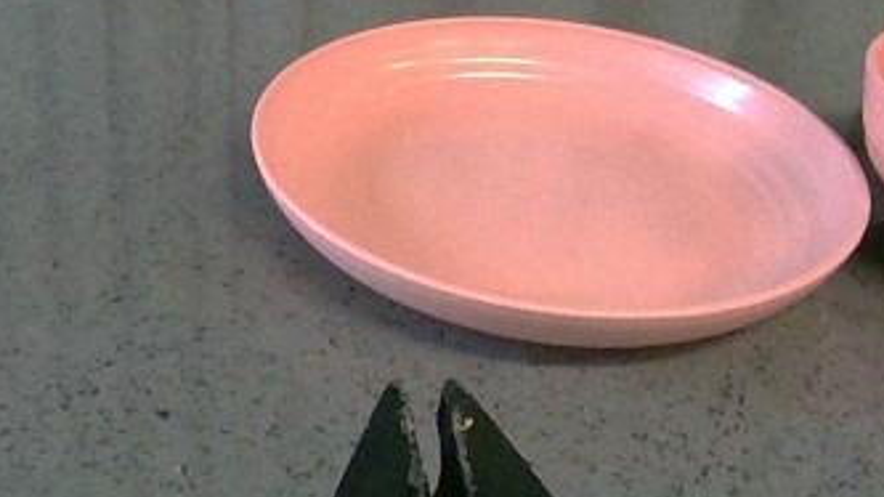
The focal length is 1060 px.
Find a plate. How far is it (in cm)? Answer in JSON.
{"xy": [540, 182], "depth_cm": 36.4}
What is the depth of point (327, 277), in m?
0.320
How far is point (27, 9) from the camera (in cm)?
51.1
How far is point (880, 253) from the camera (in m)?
0.339
